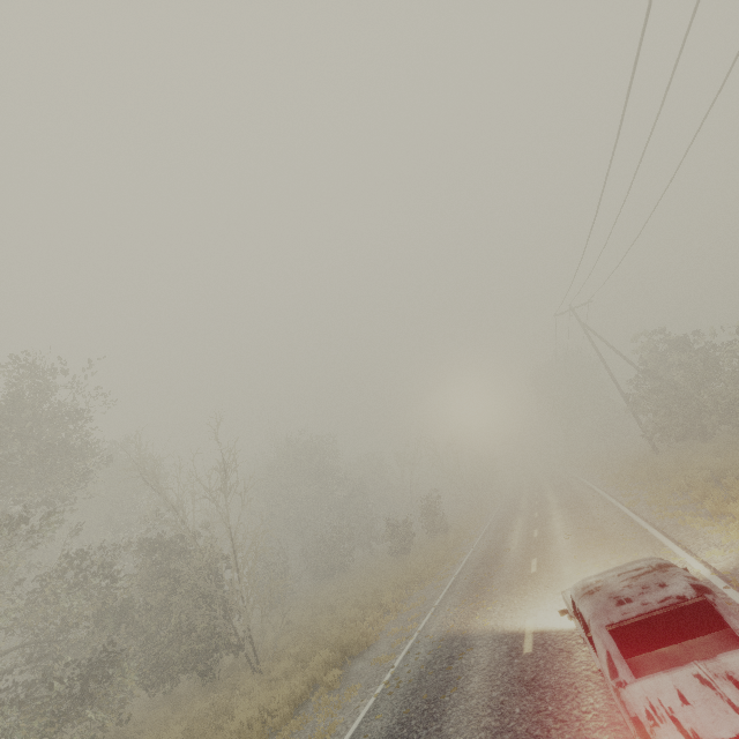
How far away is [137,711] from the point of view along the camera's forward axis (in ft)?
50.1

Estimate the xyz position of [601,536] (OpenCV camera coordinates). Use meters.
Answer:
(7.76, 5.59, 12.38)

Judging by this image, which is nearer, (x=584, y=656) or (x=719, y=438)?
(x=584, y=656)

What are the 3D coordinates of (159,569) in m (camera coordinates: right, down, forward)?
(-9.63, 9.21, 16.98)

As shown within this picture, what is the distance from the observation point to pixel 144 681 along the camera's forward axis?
14.5 meters

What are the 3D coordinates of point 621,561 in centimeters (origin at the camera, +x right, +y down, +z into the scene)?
(655, 499, 959)

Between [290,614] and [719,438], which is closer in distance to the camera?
[719,438]

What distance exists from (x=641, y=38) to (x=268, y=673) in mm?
21344

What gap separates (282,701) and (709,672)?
9.77m

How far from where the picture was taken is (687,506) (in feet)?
41.1

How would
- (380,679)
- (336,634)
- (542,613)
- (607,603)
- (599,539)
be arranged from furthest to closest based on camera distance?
(336,634) → (599,539) → (380,679) → (542,613) → (607,603)

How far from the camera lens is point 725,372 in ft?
66.5

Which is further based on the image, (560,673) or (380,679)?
(380,679)

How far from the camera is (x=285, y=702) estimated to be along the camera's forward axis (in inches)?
374

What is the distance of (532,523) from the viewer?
18.9 m

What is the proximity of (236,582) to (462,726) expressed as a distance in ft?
39.3

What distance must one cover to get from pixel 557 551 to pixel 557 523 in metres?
4.65

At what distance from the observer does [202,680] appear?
14.6 metres

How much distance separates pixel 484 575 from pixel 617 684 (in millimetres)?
10741

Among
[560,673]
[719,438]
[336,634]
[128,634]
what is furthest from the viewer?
[719,438]
